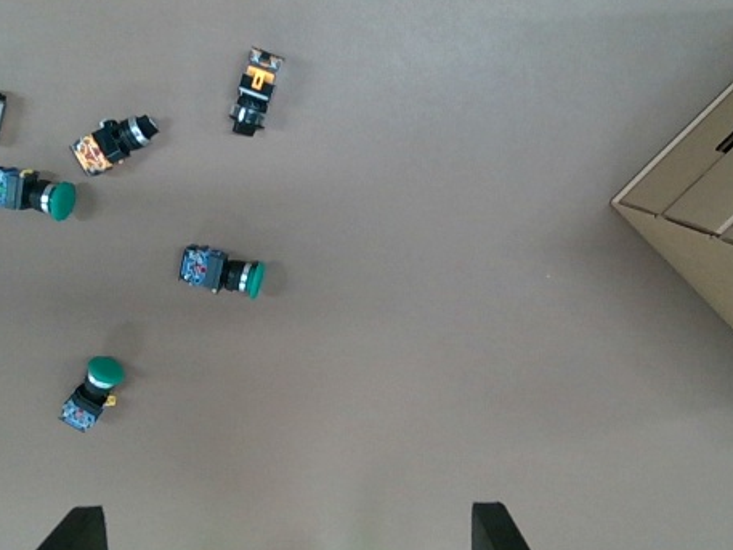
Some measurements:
- Say how much deeper pixel (93, 473) sits than pixel (457, 80). Measure in meters.
- 0.090 m.
- Say how much deeper pixel (712, 507) sits than pixel (191, 310). Measure in meters.
- 0.098 m.
- the depth at pixel (522, 414)? Measure in meters.
- 0.686 m.
- What is the depth value of pixel (74, 401)? Measure in meters.
- 0.623 m.
- Give an estimate of the distance between pixel (191, 310) and pixel (522, 414). Measure in meters.
- 0.373 m.
- I want to know how far pixel (441, 491) is from the camera. Measure in meters.
- 0.707 m.
